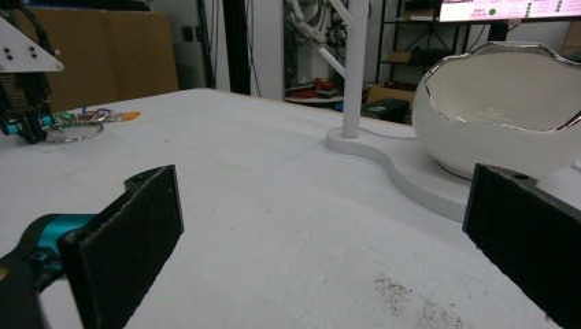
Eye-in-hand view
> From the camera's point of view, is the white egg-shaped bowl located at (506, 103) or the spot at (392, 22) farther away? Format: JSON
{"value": "spot at (392, 22)"}
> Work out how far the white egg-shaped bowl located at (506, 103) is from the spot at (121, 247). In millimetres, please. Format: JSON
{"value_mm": 333}
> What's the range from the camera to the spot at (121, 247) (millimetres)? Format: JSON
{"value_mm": 61}
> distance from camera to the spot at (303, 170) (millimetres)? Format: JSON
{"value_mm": 298}
